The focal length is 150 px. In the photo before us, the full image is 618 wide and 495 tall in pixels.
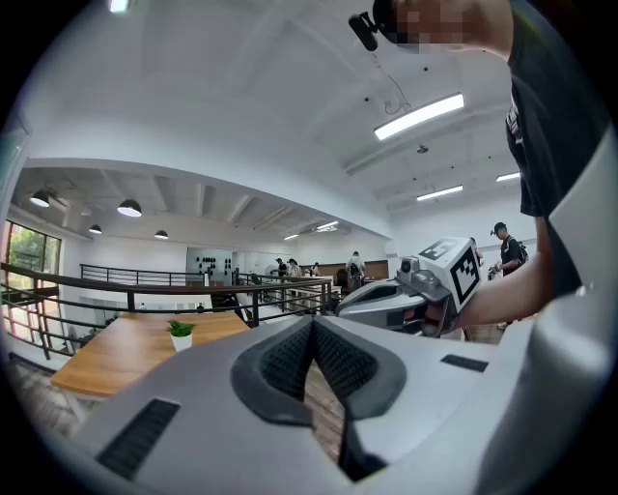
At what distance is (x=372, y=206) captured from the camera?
12.658 ft

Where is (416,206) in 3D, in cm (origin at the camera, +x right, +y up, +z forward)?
(358.9, 131.6, 415.2)

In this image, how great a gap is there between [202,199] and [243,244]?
2.627 m

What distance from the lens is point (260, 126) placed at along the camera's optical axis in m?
1.827

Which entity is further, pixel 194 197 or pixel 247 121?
pixel 194 197

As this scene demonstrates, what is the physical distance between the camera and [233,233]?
5964 millimetres

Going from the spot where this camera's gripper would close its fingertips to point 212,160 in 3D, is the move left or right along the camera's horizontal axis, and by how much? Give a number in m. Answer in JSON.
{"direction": "left", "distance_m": 1.120}

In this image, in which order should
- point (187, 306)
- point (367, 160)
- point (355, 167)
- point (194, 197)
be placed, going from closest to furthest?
1. point (367, 160)
2. point (355, 167)
3. point (194, 197)
4. point (187, 306)

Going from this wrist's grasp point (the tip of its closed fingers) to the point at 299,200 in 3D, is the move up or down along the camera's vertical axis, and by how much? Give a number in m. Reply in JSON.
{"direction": "up", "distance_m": 0.729}

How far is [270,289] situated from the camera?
1686 millimetres

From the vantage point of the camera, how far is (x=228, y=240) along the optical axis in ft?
19.173

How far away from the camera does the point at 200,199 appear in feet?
13.231

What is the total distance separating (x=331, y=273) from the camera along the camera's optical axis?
596.4 centimetres

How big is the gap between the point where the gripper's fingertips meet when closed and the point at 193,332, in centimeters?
109.3

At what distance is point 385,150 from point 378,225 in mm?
2112

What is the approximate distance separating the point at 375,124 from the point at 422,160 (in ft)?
5.120

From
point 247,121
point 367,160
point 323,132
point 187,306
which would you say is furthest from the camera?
point 187,306

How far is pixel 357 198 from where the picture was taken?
337.7 centimetres

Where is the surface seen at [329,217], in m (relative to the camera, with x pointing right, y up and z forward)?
(0.374, 0.530, 2.649)

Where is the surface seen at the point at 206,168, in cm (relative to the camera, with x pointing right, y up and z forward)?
(-113.8, 84.8, 129.4)

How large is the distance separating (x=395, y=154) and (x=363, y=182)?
4.680 feet

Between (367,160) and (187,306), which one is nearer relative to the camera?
(367,160)

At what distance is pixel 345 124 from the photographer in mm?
2102

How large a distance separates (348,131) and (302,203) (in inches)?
66.86

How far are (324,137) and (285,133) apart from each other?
794 millimetres

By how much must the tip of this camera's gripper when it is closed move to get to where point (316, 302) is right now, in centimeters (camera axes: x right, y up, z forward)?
(12.4, -107.5, 267.5)

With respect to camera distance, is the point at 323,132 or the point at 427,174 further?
the point at 427,174
